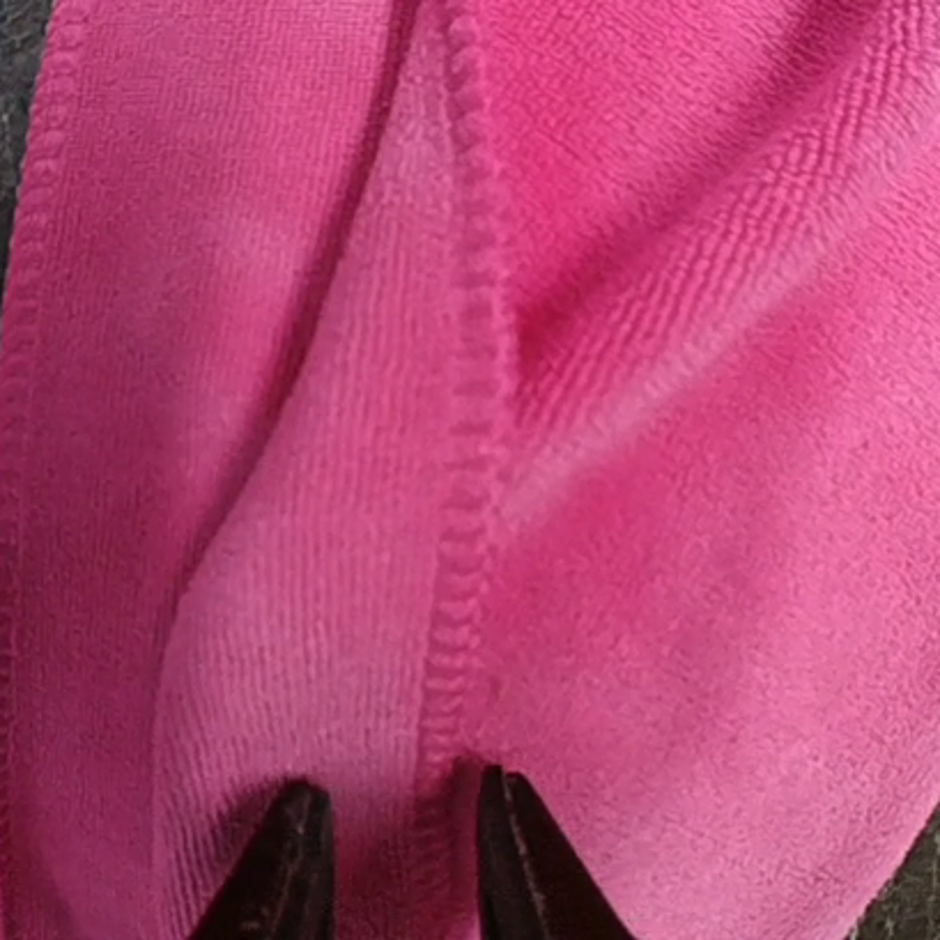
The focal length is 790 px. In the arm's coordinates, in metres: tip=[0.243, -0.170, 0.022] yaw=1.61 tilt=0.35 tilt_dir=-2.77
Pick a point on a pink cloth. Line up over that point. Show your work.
Pink cloth: at (561, 352)
Where the gripper would land: (405, 808)
Gap right in the image ≈ 0.018 m
Gap up in the image ≈ 0.058 m
Image right, in the arm's axes = (cos(yaw), sin(yaw)) = (cos(1.61), sin(1.61)) = (-0.039, 0.999)
Image up, in the arm's axes = (-sin(yaw), cos(yaw)) = (-0.999, -0.039)
Move = gap right × image right + gap up × image up = 0.018 × (-0.039, 0.999) + 0.058 × (-0.999, -0.039) = (-0.059, 0.016) m
Goal = tip + move = (0.243, -0.170) + (-0.059, 0.016) = (0.184, -0.154) m
Length of the move = √((-0.059)² + 0.016²) = 0.061 m
Lined up to begin with (within 0.02 m)? 0.061 ≥ 0.02, so no
